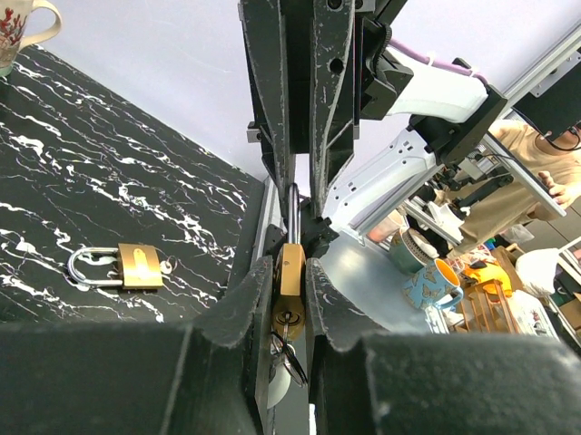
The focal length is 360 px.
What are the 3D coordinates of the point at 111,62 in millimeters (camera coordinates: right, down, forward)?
(-381, -336, 740)

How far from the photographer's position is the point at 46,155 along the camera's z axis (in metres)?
0.51

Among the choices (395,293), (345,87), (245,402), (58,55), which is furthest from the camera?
(395,293)

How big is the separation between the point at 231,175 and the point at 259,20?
60.9 cm

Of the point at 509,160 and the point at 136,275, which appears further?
the point at 509,160

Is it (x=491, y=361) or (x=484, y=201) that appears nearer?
(x=491, y=361)

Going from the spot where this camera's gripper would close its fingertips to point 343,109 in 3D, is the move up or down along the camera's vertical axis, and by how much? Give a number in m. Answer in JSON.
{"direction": "up", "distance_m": 0.090}

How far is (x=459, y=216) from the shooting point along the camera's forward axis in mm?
1491

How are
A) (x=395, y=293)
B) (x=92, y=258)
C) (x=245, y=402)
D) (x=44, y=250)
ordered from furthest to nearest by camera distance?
1. (x=395, y=293)
2. (x=92, y=258)
3. (x=44, y=250)
4. (x=245, y=402)

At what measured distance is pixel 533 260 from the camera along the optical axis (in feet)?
11.27

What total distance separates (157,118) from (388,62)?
573 mm

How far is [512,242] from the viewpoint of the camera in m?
4.04

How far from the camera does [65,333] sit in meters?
0.03

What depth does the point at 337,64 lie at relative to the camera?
196mm

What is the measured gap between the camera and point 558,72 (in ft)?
2.65

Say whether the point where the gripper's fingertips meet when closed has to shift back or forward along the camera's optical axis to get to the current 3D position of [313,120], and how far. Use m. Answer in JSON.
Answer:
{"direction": "forward", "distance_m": 0.037}

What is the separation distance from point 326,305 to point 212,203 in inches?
24.09

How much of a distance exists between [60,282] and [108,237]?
0.09m

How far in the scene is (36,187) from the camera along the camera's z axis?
468mm

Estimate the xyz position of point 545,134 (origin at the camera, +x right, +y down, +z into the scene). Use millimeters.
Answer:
(619, -211, 855)

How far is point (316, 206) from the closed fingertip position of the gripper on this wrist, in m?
0.05

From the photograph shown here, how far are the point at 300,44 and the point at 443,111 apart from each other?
314 mm

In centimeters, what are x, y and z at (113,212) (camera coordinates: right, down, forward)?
(-26.2, -1.2, 51.9)

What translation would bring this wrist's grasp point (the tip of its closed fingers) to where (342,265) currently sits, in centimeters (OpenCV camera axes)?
(12.0, 8.4, 67.4)

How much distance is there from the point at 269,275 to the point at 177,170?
60.8 centimetres

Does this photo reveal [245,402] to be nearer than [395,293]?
Yes

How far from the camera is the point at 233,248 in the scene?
24.79 inches
